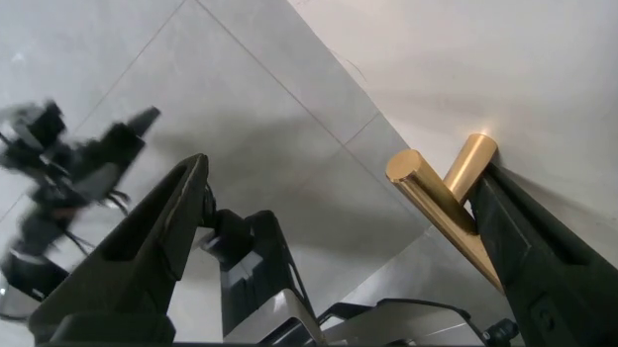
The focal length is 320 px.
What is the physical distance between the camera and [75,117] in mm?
522

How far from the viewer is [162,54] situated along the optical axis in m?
0.483

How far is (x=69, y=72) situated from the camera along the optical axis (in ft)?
1.588

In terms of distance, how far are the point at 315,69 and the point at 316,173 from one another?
0.209m

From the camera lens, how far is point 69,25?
1.479 feet

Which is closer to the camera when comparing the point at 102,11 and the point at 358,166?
the point at 102,11

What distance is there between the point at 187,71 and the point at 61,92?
0.199 m

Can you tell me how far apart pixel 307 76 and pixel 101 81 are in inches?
12.62

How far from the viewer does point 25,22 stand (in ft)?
1.470

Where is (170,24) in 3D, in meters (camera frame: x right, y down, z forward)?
(-0.198, -0.215, 0.461)

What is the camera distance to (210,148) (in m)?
0.586

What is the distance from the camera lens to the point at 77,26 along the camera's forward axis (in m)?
0.452

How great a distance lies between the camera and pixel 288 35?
48.1cm

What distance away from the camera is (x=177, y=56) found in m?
0.486

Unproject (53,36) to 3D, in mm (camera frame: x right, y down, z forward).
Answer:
(-365, -197, 457)

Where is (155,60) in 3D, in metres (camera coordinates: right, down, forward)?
(-0.232, -0.172, 0.487)

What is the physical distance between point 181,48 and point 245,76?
0.100m

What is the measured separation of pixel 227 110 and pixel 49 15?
0.883 ft

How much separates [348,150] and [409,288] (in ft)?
1.480

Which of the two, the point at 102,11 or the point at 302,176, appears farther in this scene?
the point at 302,176
